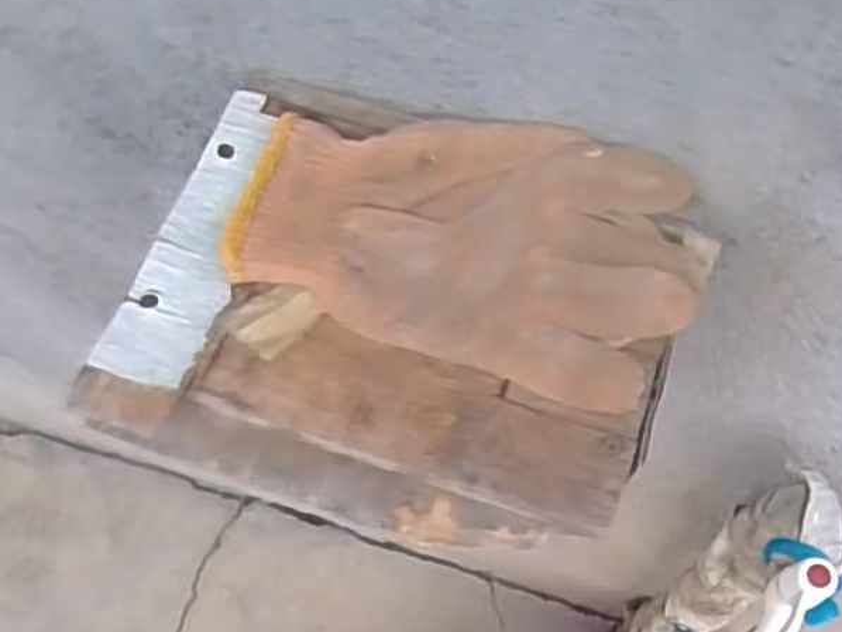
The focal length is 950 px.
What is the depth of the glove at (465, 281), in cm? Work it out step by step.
Edges: (258, 162), (694, 309)
True span ≈ 20.7 cm
Apparent span = √((694 − 258)² + (309 − 162)²) = 460 px
Depth = focal length × true span / apparent span = 950 × 20.7 / 460 = 42.8 cm
